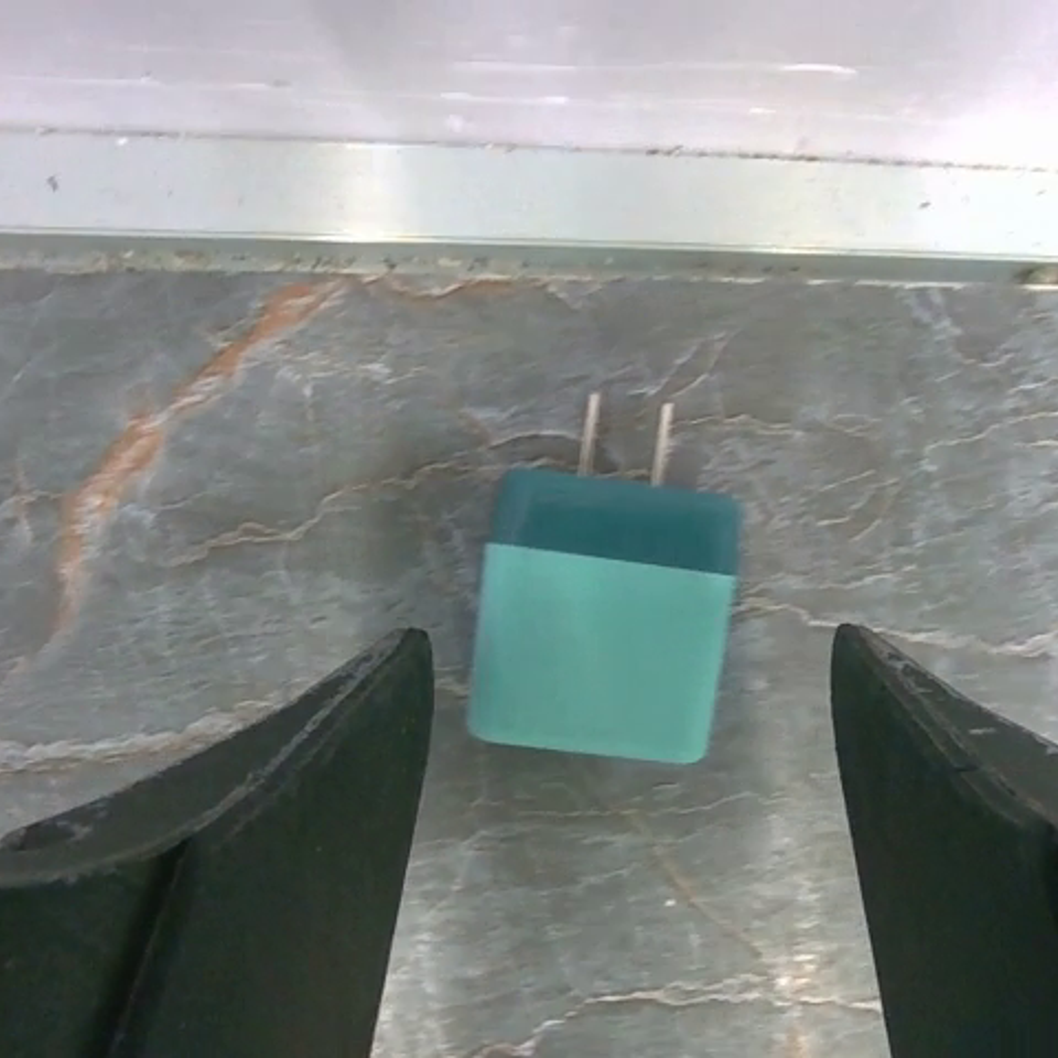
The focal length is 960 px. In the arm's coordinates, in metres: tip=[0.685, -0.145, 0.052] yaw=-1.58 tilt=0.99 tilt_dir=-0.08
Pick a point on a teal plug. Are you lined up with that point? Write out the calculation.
Teal plug: pixel (609, 556)
Going straight down, the gripper lands at: (626, 650)
Offset right in the image ~ -0.003 m
Offset up in the image ~ 0.015 m
Image right, in the arm's axes = (cos(yaw), sin(yaw)) = (cos(-1.58), sin(-1.58)) = (-0.009, -1.000)
Image up, in the arm's axes = (-sin(yaw), cos(yaw)) = (1.000, -0.009)
Move = offset right * image right + offset up * image up = -0.003 * (-0.009, -1.000) + 0.015 * (1.000, -0.009) = (0.015, 0.003) m
New position = tip + move = (0.685, -0.145) + (0.015, 0.003) = (0.700, -0.142) m
Length of the move = sqrt(0.015**2 + 0.003**2) = 0.015 m
Lined up (within 0.02 m)? 0.015 < 0.02, so yes
